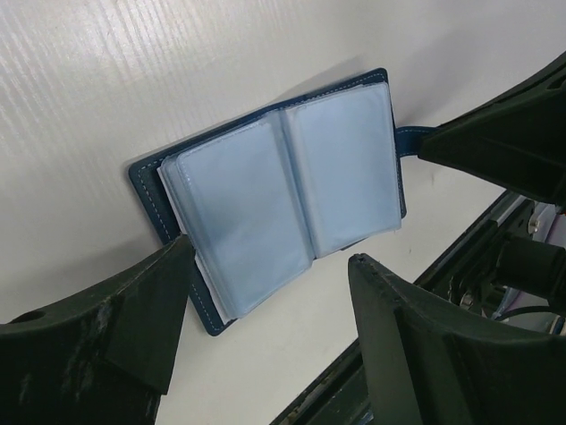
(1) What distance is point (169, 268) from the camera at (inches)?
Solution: Depth: 5.0 in.
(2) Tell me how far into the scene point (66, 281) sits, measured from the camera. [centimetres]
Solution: The depth is 14.7 cm.
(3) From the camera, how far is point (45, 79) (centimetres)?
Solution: It's about 12.9 cm away.
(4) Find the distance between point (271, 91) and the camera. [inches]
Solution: 7.5 in, roughly.
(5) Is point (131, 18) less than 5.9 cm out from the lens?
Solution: No
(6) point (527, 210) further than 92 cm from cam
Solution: No
